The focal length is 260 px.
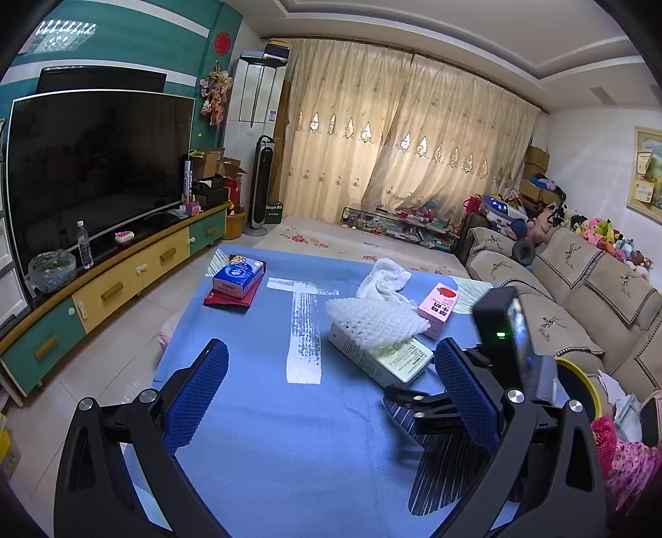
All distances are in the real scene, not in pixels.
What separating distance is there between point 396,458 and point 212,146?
8.982ft

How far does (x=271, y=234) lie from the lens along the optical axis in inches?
79.55

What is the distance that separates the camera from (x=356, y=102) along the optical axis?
92.04 inches

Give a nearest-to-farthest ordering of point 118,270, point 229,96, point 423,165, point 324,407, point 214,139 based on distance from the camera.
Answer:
point 324,407 < point 118,270 < point 229,96 < point 214,139 < point 423,165

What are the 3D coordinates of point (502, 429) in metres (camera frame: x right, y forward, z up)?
(0.052, 0.052, -0.047)

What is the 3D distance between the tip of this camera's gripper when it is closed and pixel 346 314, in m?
0.162

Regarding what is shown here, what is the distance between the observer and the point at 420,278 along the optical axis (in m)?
0.497

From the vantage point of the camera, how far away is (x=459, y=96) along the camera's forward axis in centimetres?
204.8

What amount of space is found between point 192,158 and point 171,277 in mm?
942

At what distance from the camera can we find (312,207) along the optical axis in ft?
9.639

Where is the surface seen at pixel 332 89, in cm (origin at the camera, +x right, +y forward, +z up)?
(3.8, 229.2, 202.6)

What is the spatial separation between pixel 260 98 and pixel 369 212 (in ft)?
5.583

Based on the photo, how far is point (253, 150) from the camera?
223.7cm

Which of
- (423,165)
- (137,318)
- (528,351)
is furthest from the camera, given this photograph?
(423,165)

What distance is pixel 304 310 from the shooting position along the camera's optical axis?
0.375 meters

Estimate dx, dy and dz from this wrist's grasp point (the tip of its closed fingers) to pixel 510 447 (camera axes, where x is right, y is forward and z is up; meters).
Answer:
(0.048, -0.089, -0.011)

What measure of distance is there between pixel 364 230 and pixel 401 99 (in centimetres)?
156.8

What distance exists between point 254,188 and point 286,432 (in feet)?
7.848

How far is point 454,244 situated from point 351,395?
262.7 centimetres

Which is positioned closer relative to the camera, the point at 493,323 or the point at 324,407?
the point at 493,323

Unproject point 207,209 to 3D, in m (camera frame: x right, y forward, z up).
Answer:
(-0.943, 1.772, 0.489)

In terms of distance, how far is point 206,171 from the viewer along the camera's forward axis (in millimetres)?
1749

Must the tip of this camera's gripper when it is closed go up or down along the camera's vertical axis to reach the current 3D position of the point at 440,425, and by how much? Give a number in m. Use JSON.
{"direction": "down", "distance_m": 0.088}

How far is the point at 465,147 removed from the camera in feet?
7.633

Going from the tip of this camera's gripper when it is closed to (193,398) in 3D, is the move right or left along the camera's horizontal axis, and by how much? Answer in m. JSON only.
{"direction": "left", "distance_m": 0.048}

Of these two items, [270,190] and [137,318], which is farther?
[270,190]
